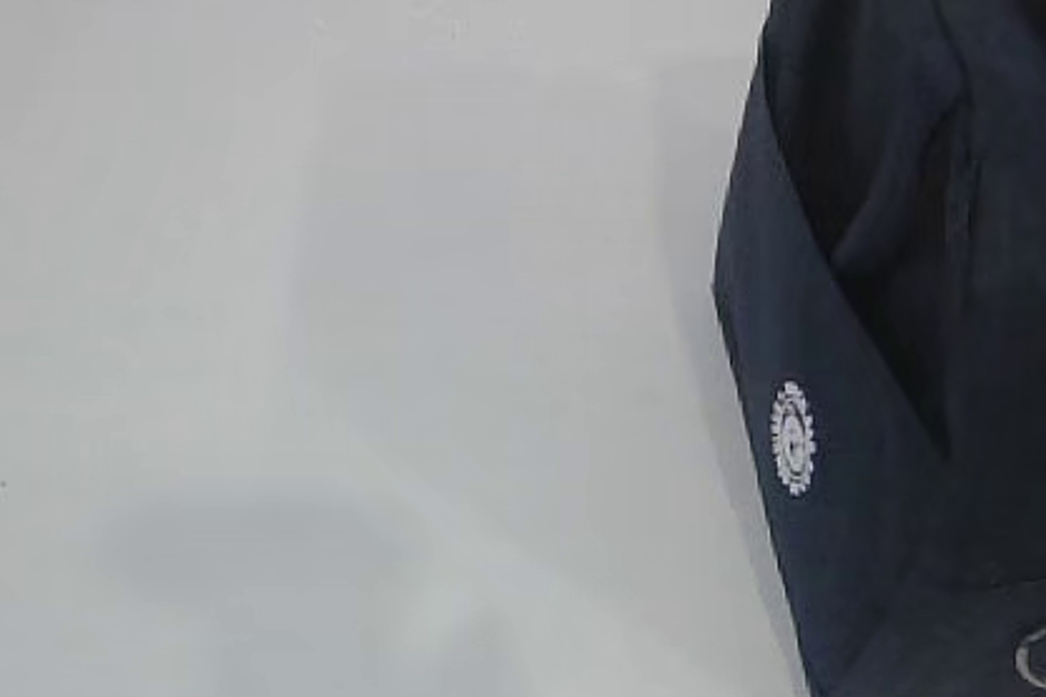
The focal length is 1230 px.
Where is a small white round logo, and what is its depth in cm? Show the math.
Pixel: (788, 417)
Endpoints: (784, 385), (802, 494)
Span in the image = sqrt((802 - 784)^2 + (494 - 385)^2) = 110 px
Real span ≈ 3.3 cm
Depth = focal length * real span / span in the image = 1230 * 3.3 / 110 = 36.9 cm
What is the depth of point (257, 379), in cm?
45.4
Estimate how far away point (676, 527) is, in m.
0.42
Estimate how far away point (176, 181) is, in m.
0.52
